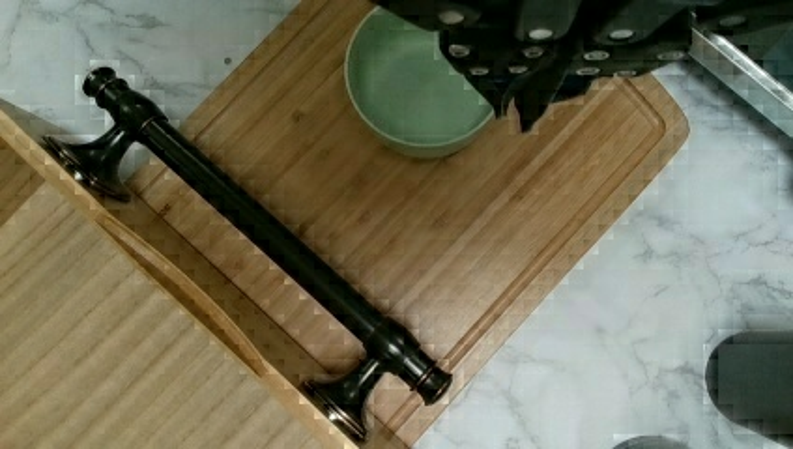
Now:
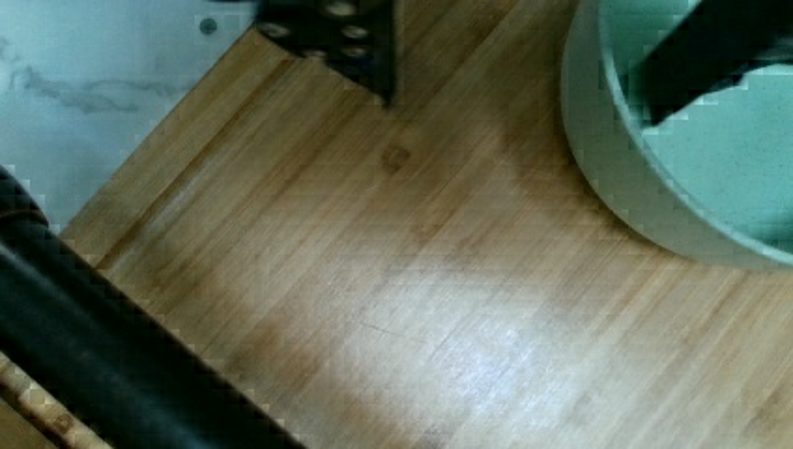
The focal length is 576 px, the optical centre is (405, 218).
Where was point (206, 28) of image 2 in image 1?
[227, 61]
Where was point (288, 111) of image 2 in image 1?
[256, 96]
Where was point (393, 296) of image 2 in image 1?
[293, 170]
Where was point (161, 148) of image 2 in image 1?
[206, 109]
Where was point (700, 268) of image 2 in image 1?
[417, 163]
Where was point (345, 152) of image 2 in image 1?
[277, 112]
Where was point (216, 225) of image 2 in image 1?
[225, 139]
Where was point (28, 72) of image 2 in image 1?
[152, 78]
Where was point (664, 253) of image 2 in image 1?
[404, 157]
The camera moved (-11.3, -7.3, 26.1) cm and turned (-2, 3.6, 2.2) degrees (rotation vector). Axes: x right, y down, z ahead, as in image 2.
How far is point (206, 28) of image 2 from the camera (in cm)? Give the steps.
Match in image 1: (227, 61)
Lens distortion: small
Corrected for the turn = (227, 61) rotated by (2, -3.6, -2.2) degrees = (178, 43)
Parallax in x = 178 - 206 = -28 px
Pixels from centre = 178 - 405 = -227 px
Depth = (focal length × move right - pixels from centre × move ahead) / parallax = (576 × (-11.3) - (-227) × 26.1) / (-28) = (-6508.8 - (-5924.7)) / (-28) = -584.1 / (-28) = 20.9 cm
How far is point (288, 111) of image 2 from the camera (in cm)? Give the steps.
Match in image 1: (256, 96)
Lens distortion: small
Corrected for the turn = (256, 96) rotated by (2, -3.6, -2.2) degrees = (210, 79)
Parallax in x = 210 - 288 = -78 px
Pixels from centre = 210 - 405 = -195 px
Depth = (focal length × move right - pixels from centre × move ahead) / parallax = (576 × (-11.3) - (-195) × 26.1) / (-78) = (-6508.8 - (-5089.5)) / (-78) = -1419.3 / (-78) = 18.2 cm
